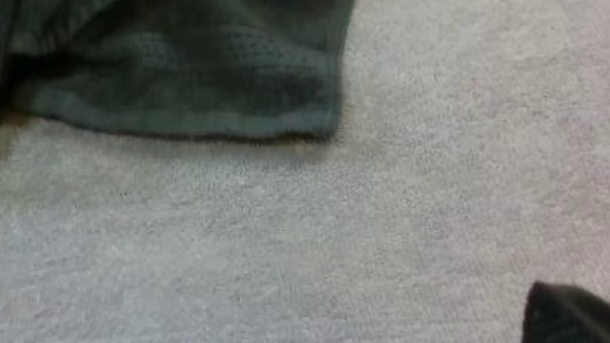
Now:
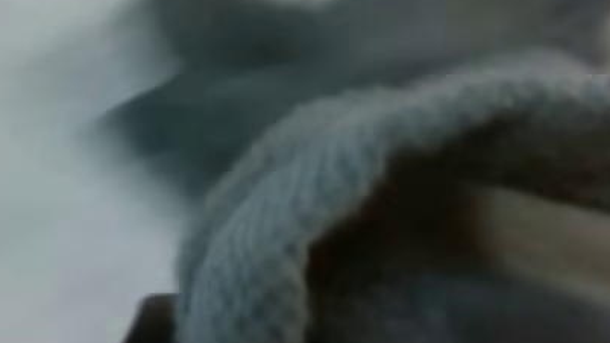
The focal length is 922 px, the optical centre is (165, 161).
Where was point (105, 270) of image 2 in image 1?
out of view
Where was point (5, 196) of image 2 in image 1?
out of view
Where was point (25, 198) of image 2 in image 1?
out of view
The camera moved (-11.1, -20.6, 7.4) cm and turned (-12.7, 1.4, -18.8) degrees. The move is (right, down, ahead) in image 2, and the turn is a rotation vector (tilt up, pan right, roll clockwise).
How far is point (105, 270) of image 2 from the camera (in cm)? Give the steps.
Same point in image 1: out of view, so can't triangulate
Depth: about 39.1 cm
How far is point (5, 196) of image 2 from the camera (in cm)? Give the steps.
Same point in image 1: out of view, so can't triangulate
Depth: about 41.2 cm
